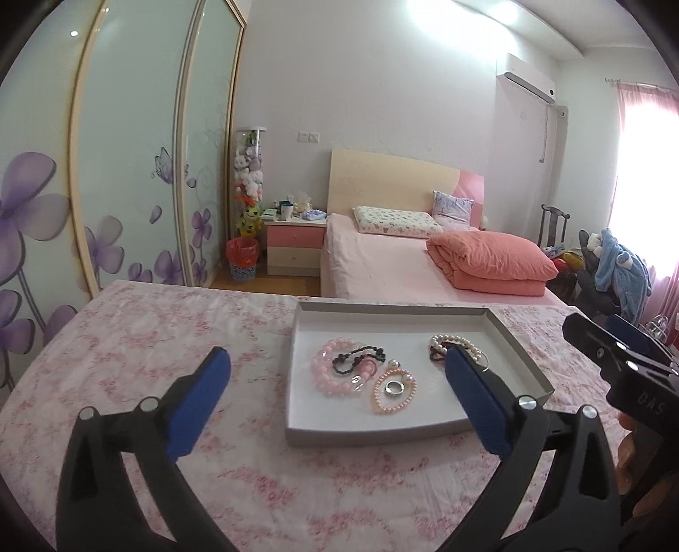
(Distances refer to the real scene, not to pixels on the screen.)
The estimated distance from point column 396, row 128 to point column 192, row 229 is 1.79 metres.
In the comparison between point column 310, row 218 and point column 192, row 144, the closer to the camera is point column 192, row 144.
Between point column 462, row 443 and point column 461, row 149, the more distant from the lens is point column 461, row 149.
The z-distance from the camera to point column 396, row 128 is 1.94 metres.
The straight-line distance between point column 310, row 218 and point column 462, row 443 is 1.89 metres.
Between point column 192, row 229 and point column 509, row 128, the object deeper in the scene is point column 509, row 128.
